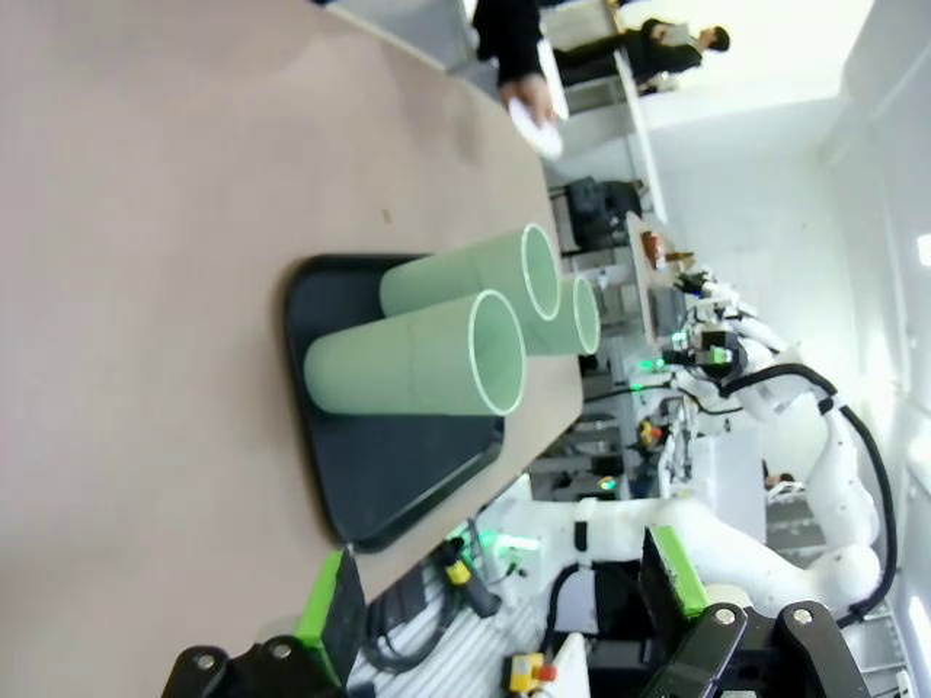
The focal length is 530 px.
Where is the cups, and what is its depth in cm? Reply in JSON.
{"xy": [422, 356], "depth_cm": 34.4}
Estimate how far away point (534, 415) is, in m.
0.817
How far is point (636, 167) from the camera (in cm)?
352.4
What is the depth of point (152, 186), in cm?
30.0
